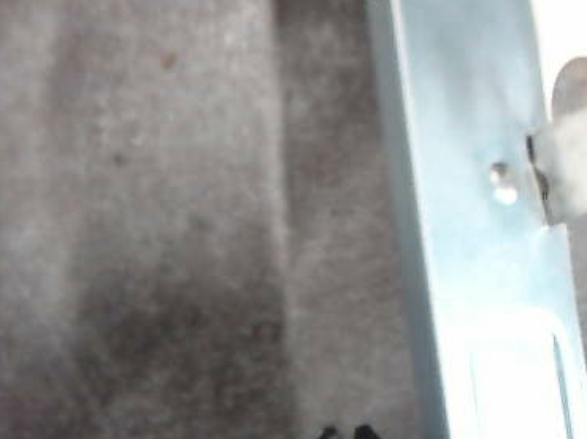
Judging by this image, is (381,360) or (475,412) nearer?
(475,412)

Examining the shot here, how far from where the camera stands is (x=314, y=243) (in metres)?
0.138

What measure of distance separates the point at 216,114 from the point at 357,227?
0.035m

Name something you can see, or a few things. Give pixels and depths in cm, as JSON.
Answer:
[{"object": "door", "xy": [465, 211], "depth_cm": 10.1}]

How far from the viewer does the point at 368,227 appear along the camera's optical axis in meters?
0.145

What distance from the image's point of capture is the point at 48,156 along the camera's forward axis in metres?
0.115

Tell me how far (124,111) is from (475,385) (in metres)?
0.071

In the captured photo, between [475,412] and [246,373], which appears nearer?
[475,412]

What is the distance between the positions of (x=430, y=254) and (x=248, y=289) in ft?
0.140

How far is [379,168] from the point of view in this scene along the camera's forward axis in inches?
5.85

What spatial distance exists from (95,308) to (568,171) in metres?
0.076

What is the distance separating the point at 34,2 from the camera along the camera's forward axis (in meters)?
0.119

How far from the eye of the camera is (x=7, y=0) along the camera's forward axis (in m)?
0.117

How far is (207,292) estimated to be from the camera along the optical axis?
0.125 metres

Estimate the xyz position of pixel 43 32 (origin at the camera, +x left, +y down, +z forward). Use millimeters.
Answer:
(39, -29, 119)

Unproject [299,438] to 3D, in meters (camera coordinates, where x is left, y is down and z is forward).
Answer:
(-0.001, 0.040, 0.129)

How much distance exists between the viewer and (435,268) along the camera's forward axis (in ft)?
0.316
